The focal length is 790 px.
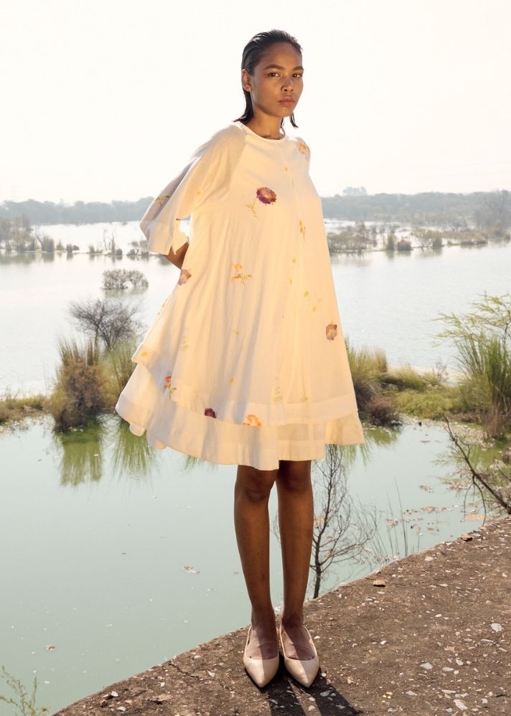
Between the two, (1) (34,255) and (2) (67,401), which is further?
(1) (34,255)

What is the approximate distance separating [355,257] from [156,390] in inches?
492

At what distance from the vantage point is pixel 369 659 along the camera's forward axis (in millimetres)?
1594

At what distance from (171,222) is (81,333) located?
6858 mm

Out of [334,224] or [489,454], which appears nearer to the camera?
[489,454]

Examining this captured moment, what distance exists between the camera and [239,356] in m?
1.42

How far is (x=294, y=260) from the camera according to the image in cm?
144

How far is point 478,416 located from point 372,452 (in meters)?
1.07

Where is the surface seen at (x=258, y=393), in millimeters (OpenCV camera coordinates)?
(6, 62, 1387)

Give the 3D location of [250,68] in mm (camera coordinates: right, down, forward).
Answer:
(-8, -527, 1446)

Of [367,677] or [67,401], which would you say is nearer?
[367,677]

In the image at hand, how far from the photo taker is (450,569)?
201cm

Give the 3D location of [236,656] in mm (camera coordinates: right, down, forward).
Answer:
(-39, 604, 1610)

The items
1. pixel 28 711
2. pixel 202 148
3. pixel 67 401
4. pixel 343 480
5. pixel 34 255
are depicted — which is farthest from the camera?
pixel 34 255

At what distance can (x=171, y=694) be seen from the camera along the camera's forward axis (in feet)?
4.88

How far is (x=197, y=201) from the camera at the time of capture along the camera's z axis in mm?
1433

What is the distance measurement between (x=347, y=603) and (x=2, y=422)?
571 centimetres

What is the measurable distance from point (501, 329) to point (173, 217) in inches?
224

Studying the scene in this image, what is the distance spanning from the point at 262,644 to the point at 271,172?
0.88 meters

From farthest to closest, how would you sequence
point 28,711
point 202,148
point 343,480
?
1. point 343,480
2. point 28,711
3. point 202,148

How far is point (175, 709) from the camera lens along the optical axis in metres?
1.43

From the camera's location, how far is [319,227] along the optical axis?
4.96 ft

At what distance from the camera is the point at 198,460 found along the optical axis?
6273 mm
